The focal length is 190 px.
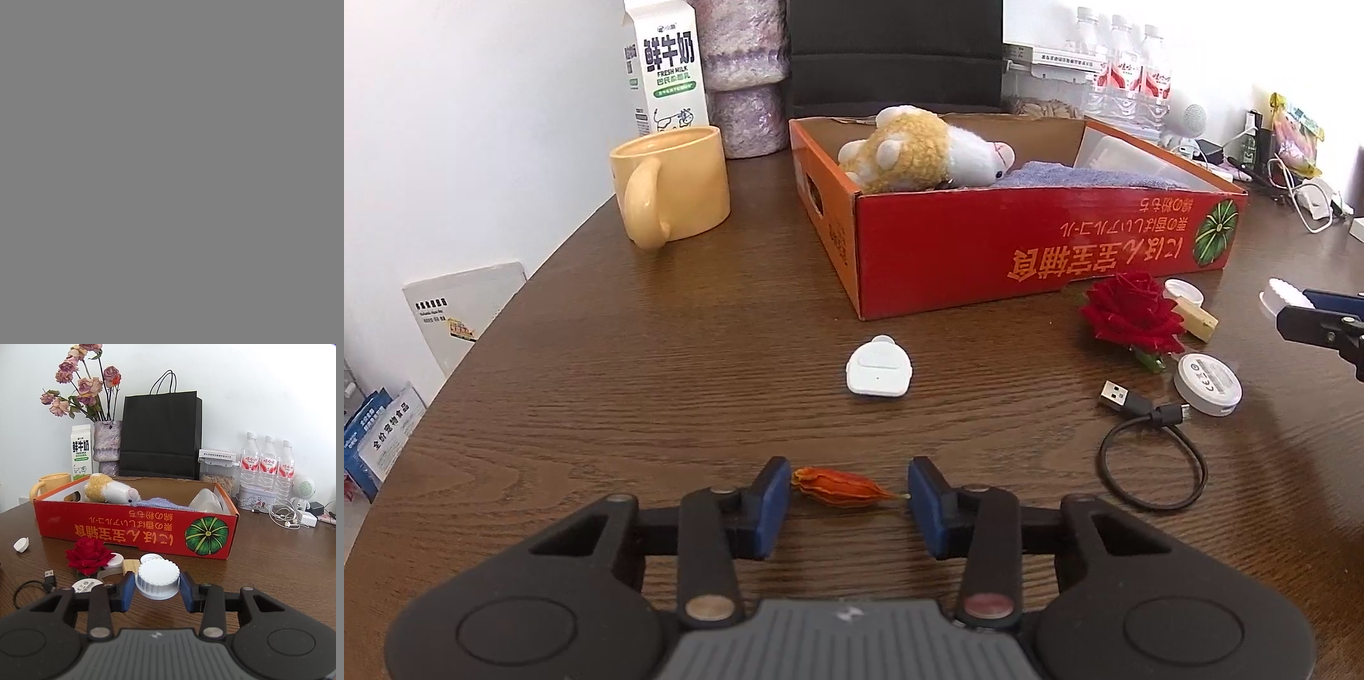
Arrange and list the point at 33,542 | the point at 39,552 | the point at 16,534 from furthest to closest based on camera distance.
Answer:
the point at 16,534, the point at 33,542, the point at 39,552

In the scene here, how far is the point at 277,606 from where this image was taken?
0.066 meters

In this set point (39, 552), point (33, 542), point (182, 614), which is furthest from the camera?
point (33, 542)

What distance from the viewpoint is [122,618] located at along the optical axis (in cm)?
16.0

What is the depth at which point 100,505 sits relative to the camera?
256 millimetres

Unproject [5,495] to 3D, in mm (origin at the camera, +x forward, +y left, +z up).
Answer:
(1154, 1320, 180)

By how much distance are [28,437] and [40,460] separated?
0.706 ft

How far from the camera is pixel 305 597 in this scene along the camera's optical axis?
0.186 m

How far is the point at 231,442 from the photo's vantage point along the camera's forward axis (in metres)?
0.592

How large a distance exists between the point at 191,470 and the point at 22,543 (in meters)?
0.468

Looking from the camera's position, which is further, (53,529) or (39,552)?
(53,529)

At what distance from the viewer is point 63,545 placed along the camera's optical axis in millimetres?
275

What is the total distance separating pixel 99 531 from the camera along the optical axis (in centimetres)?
27.2

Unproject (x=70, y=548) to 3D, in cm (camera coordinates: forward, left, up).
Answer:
(26.8, 15.1, -5.5)

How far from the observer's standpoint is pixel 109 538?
276 mm

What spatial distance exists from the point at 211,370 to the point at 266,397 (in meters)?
0.206

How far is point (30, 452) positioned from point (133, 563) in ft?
3.762

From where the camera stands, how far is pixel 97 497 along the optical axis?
36.3cm

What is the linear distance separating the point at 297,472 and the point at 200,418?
0.363m

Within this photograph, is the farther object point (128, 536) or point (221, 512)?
point (221, 512)

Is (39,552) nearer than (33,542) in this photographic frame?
Yes

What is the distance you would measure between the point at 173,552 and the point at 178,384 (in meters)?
0.603

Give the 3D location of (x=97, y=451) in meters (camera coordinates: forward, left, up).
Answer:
(0.624, 0.245, 0.218)
